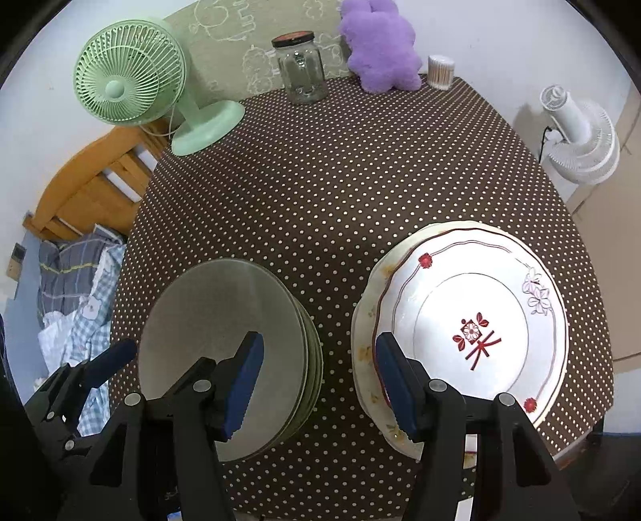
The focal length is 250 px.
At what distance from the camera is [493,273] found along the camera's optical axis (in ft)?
0.577

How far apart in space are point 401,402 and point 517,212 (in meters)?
0.291

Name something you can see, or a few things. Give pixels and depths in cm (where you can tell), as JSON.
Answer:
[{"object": "top plate", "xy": [472, 317], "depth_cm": 17.3}, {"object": "cream plate", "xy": [362, 357], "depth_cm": 16.5}, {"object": "glass jar", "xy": [301, 68]}, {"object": "dotted tablecloth", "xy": [340, 192], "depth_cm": 27.6}, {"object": "purple plush toy", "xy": [380, 52]}, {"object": "white fan", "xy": [580, 136]}]

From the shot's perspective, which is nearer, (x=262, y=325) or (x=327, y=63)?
(x=262, y=325)

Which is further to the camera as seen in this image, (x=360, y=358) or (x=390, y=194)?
(x=390, y=194)

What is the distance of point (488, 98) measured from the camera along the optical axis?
0.370m

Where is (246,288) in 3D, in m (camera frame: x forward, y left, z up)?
(0.137, 0.041, -0.008)

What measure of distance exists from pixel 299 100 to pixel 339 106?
74 millimetres

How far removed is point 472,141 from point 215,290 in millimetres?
388

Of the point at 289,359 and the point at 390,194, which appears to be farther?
the point at 390,194

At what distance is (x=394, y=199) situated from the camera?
0.852 ft

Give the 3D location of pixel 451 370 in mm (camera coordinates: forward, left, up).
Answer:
(162, -104, -75)

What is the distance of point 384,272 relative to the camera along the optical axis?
7.33 inches

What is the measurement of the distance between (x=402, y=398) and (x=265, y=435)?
0.068m

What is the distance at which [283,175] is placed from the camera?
0.997 feet

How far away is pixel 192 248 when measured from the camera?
0.939 feet

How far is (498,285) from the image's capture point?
174mm

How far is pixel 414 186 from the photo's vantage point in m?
0.263
